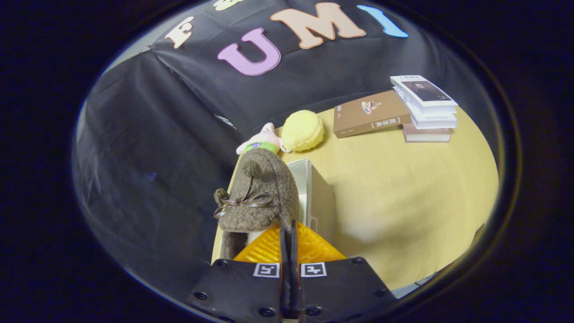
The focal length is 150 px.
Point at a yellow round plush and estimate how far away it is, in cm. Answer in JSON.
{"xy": [303, 130], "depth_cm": 47.8}
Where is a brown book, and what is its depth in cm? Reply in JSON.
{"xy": [377, 111], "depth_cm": 39.4}
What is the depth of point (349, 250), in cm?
28.6
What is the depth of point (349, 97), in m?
0.68
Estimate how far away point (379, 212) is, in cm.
30.2
